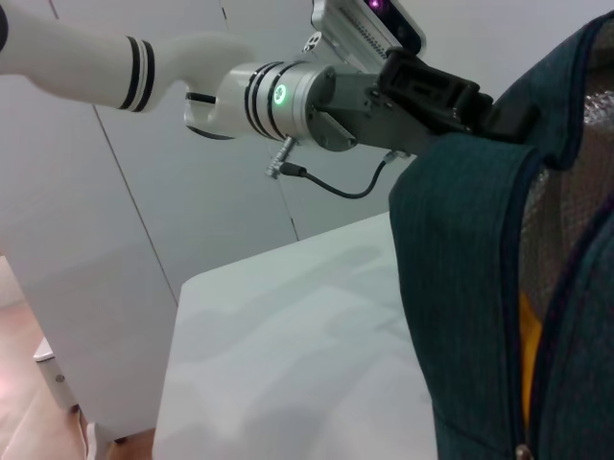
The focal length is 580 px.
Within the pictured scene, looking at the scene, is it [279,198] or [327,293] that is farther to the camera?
[279,198]

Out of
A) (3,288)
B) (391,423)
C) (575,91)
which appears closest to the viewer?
(575,91)

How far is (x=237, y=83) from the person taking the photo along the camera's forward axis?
0.456 metres

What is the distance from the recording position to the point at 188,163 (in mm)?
1555

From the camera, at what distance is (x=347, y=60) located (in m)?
0.444

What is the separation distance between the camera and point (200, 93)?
498 millimetres

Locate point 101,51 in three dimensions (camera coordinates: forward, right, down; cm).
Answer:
(44.7, -16.2, -13.8)

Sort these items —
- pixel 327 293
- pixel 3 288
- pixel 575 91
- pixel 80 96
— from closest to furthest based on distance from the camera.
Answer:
pixel 575 91, pixel 80 96, pixel 327 293, pixel 3 288

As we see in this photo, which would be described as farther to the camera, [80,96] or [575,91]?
[80,96]

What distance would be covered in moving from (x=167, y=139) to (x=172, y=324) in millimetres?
523

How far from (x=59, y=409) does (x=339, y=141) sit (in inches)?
75.10

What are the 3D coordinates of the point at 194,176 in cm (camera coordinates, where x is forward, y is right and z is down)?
(156.5, -32.2, -15.0)

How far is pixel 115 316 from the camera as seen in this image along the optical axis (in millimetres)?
1634

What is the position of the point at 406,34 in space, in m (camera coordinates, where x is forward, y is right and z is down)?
(0.434, 0.069, -0.147)

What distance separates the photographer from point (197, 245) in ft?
5.304

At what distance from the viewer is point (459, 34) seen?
1050 mm

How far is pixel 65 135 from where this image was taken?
1.493 meters

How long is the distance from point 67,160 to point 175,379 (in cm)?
116.0

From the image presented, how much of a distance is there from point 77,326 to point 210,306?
1129 mm

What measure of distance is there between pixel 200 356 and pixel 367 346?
16.4 centimetres

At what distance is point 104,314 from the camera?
162.8 cm

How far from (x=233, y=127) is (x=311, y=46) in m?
0.093

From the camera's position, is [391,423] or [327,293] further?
[327,293]
